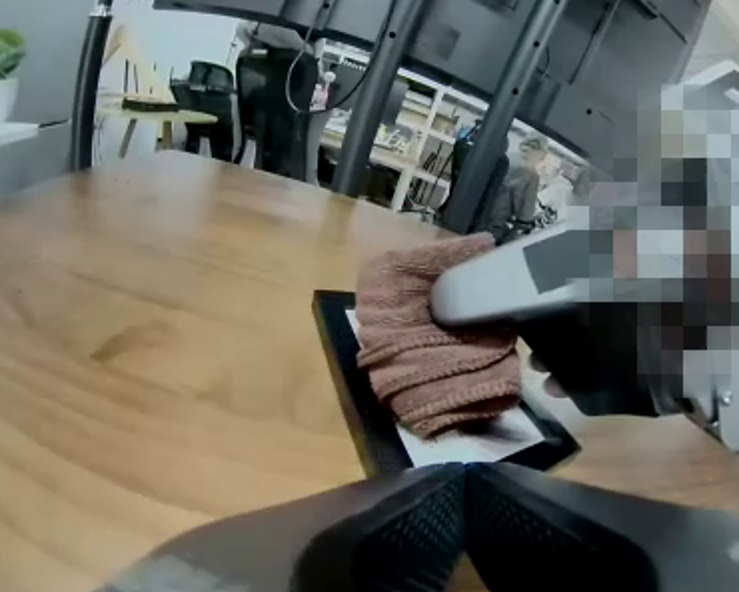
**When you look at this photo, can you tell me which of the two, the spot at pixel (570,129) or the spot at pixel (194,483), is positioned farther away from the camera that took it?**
The spot at pixel (570,129)

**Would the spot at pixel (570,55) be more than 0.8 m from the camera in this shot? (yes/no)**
No

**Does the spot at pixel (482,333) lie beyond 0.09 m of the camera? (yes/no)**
Yes

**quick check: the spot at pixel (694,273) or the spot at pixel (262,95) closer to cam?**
The spot at pixel (694,273)

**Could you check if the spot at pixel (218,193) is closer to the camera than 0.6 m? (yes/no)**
Yes

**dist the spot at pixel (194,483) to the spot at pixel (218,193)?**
Approx. 0.339 m

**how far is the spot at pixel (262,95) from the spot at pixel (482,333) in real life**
Approx. 1.436 m

